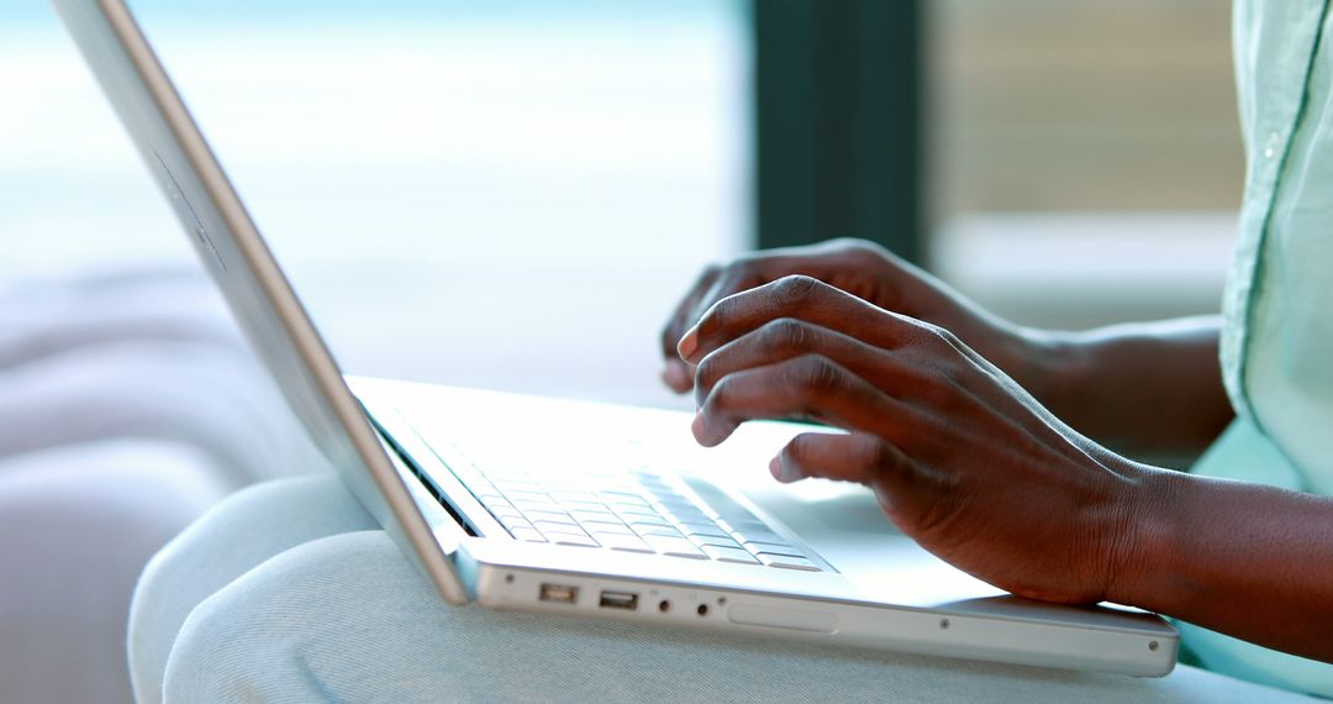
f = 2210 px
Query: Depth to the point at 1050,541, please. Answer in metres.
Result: I'd say 0.606m.
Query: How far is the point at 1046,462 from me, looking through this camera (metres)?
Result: I'd estimate 0.606m.
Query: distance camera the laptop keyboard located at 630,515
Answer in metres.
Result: 0.661m.
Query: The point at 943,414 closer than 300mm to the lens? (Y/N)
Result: N.
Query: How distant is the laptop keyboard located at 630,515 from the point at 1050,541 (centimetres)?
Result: The distance is about 12.9cm.
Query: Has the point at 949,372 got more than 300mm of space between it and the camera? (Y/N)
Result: Y.
